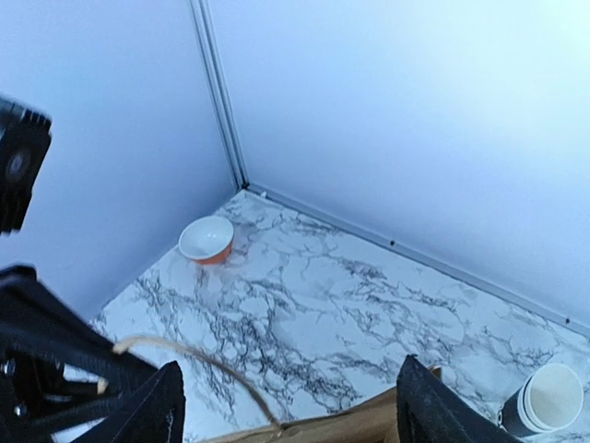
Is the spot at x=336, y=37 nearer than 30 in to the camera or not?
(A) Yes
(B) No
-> A
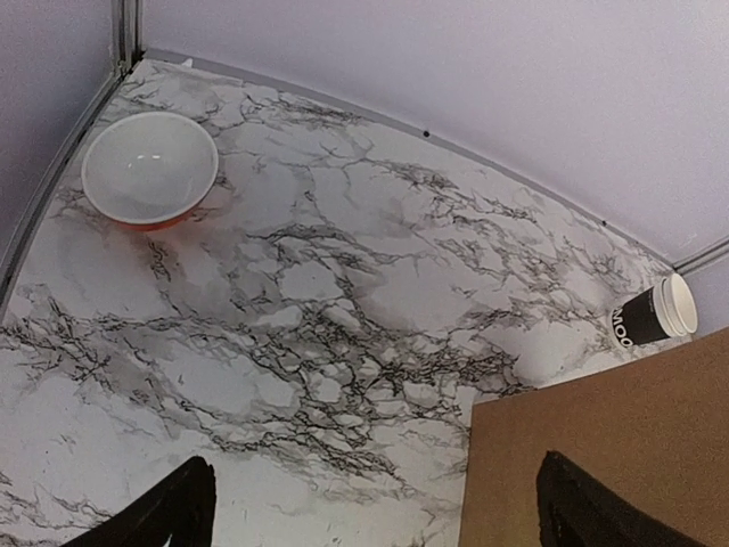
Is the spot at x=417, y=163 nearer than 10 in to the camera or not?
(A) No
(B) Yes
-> A
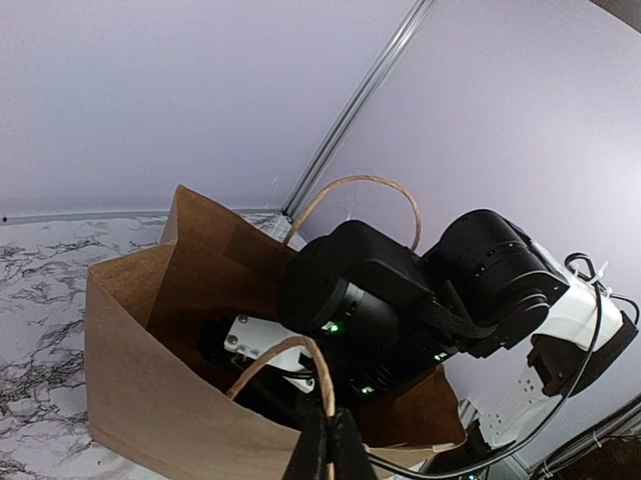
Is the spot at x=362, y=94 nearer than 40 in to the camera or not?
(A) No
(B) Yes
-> B
